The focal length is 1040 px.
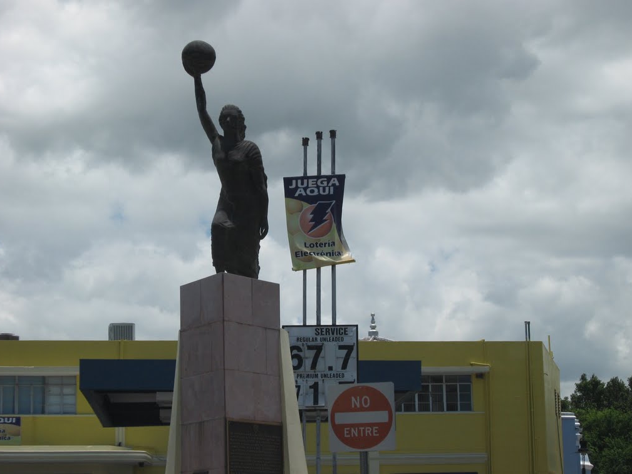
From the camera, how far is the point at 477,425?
34.1 metres

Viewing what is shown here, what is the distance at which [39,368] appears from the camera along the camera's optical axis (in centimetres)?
3283

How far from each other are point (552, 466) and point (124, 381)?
18.3 metres

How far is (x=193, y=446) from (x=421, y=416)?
21.6 meters

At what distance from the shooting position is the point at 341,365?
25.8m

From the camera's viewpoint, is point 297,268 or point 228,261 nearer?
point 228,261

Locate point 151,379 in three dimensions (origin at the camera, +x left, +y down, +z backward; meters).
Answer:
(3.65, 3.18, -23.01)

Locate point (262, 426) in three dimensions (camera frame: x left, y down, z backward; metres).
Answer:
(0.69, 2.44, -13.34)

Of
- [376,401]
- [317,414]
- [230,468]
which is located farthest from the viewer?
[317,414]

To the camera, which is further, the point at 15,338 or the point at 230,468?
the point at 15,338

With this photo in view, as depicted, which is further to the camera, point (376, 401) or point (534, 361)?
point (534, 361)

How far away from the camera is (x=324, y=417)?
27.3 metres

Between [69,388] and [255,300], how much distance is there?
20948 mm

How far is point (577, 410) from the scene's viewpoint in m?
76.6

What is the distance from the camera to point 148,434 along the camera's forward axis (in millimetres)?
32898

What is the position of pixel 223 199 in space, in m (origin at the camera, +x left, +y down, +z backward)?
(1.34, -0.54, -14.94)

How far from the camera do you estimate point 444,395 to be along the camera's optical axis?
113 ft

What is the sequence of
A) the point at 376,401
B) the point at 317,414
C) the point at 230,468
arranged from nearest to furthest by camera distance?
the point at 376,401 → the point at 230,468 → the point at 317,414

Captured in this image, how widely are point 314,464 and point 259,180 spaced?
19930mm

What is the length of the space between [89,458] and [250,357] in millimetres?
18188

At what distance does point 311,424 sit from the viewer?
33.1 m

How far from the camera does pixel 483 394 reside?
113 feet

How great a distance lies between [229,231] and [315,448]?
19.5 m
